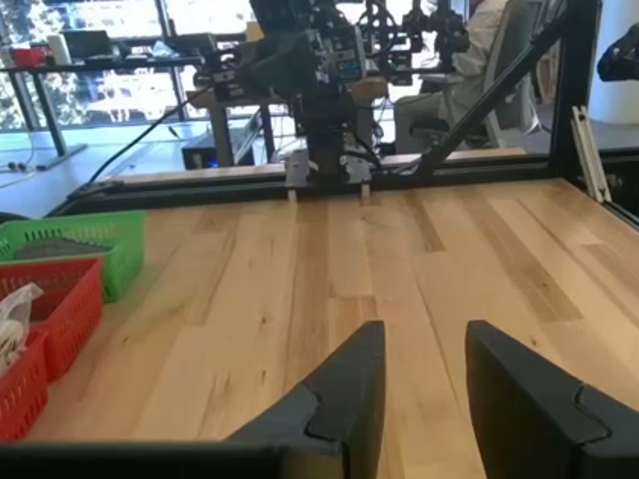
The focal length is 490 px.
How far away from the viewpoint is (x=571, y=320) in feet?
1.29

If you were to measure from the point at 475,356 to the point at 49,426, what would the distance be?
361 mm

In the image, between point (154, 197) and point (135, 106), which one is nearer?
point (154, 197)

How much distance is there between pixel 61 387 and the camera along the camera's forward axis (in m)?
0.40

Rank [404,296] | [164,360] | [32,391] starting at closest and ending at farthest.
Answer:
[32,391] → [164,360] → [404,296]

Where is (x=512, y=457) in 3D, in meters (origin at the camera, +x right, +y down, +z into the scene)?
(0.031, 0.035, 0.074)

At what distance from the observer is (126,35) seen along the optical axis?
404.0 cm

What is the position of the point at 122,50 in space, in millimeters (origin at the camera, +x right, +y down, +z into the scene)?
(-1487, -1446, 4027)

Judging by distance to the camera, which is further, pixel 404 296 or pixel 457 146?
pixel 457 146

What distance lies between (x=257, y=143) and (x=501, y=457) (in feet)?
9.76

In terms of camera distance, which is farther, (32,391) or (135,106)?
(135,106)

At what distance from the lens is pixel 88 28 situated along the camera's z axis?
4.04m

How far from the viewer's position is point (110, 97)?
4.26 m

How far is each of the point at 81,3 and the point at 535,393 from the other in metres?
4.67

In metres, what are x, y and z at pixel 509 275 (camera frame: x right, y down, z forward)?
(0.192, 0.036, 0.475)

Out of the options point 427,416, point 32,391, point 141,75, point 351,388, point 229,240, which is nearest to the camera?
point 351,388

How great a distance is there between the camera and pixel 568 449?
57mm

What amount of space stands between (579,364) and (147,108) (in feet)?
14.40

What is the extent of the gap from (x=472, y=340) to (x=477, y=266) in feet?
1.39

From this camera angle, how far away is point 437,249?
54.5 cm

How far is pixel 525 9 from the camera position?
1.74 metres

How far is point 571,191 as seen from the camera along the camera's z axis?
66.2cm

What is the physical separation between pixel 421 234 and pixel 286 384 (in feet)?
0.93
